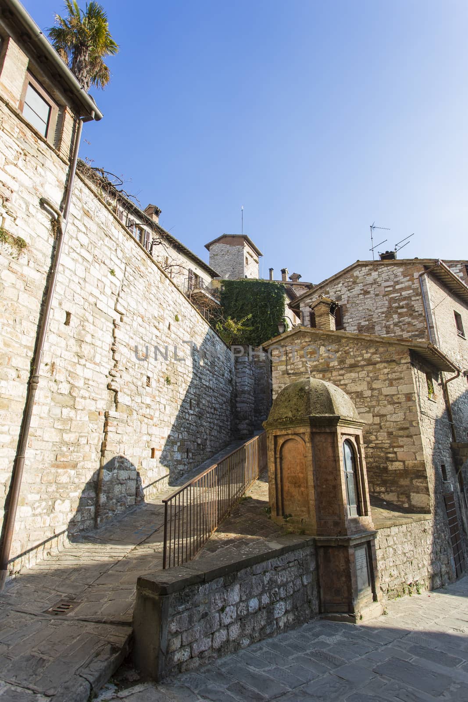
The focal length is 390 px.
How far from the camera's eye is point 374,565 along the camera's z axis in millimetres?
6668

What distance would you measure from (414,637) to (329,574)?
135 centimetres

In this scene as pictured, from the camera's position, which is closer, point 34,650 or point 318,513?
point 34,650

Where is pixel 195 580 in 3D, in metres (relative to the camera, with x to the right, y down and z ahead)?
(-0.39, 2.35, 3.94)

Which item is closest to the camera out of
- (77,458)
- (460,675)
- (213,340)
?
(460,675)

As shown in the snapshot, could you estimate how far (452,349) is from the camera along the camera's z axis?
51.0 feet

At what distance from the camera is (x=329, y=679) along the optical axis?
395 cm

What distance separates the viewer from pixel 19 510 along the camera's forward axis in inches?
216

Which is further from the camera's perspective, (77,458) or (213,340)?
(213,340)

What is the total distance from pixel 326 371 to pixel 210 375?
487cm

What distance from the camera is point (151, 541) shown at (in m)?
6.34

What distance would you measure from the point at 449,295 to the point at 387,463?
33.7 ft

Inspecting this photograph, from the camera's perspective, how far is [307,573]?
5.86m

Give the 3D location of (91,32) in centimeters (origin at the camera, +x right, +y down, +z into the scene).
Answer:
(-417, -927, 1122)

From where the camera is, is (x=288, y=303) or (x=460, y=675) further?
(x=288, y=303)

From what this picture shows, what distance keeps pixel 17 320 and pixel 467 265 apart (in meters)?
21.5

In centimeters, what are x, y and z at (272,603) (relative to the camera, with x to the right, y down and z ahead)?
(50, 329, 503)

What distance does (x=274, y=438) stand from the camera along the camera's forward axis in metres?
7.16

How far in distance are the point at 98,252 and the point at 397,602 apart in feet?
30.3

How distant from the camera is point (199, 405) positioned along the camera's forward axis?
1327 cm

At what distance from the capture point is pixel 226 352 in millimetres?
17297

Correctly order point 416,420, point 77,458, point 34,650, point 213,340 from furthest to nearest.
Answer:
point 213,340 > point 416,420 > point 77,458 > point 34,650

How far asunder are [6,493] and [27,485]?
40cm
